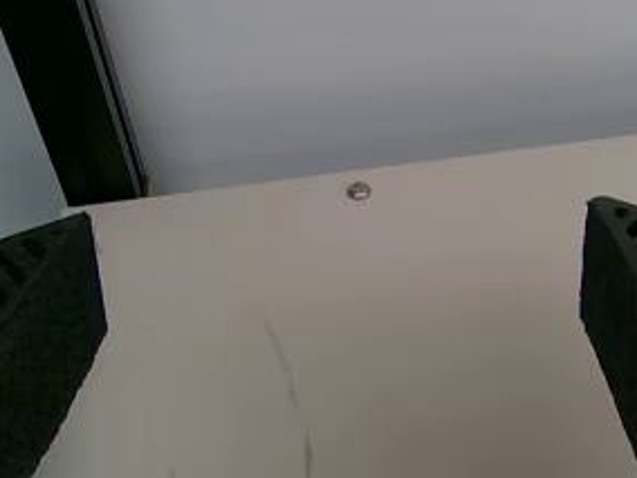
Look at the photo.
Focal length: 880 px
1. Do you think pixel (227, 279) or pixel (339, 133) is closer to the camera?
Pixel (227, 279)
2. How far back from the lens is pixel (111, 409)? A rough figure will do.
41 centimetres
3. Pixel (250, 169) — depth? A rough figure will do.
57 centimetres
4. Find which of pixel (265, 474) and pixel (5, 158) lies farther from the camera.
Pixel (5, 158)
